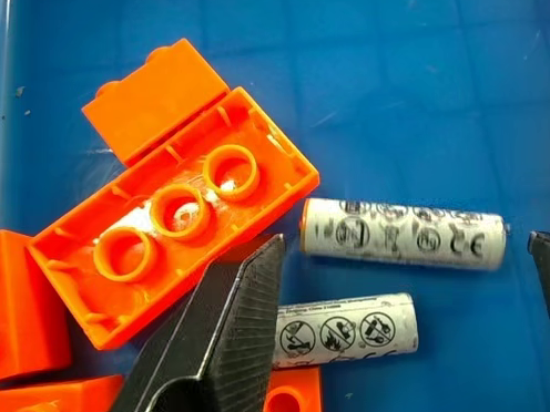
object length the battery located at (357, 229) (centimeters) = 5.1
